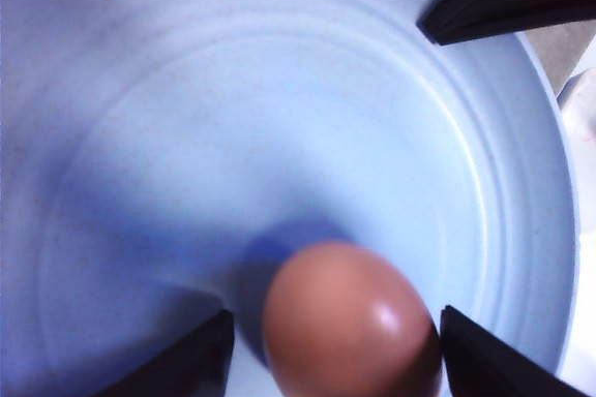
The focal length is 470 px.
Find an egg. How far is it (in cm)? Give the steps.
Location: (353, 349)
Edge pixels: (276, 382), (426, 307)
Apparent size = √((426 − 276)² + (382 − 307)²) = 168 px
Actual size ≈ 4.2 cm
Depth = focal length × actual size ÷ apparent size = 470 × 4.2 ÷ 168 = 11.8 cm
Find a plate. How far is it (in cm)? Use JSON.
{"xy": [212, 117], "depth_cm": 13.5}
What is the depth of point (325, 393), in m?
0.109
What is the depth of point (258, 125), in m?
0.142
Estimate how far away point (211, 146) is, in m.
0.135
